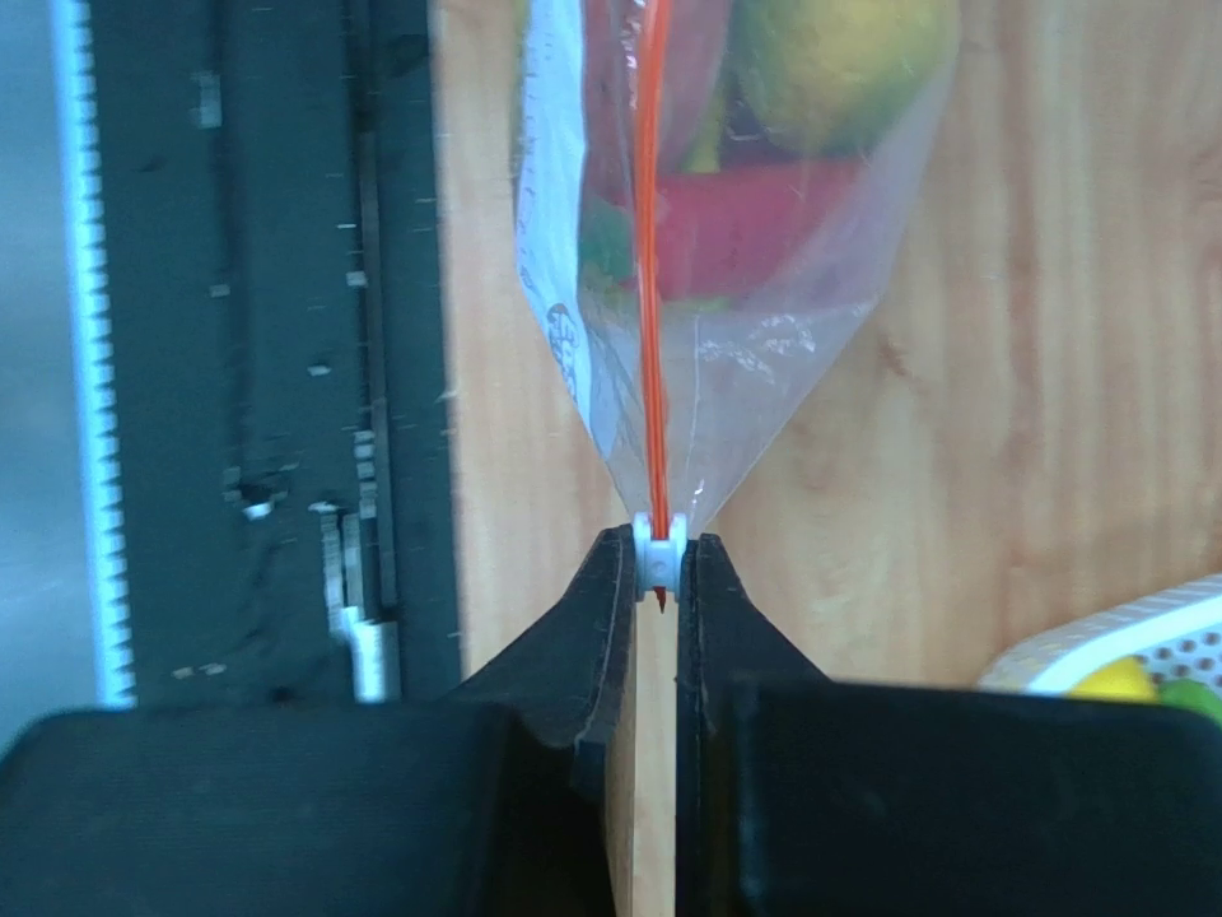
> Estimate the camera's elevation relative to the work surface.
37.9 cm.
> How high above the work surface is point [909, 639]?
0.0 cm.
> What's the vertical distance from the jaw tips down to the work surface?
23.0 cm.
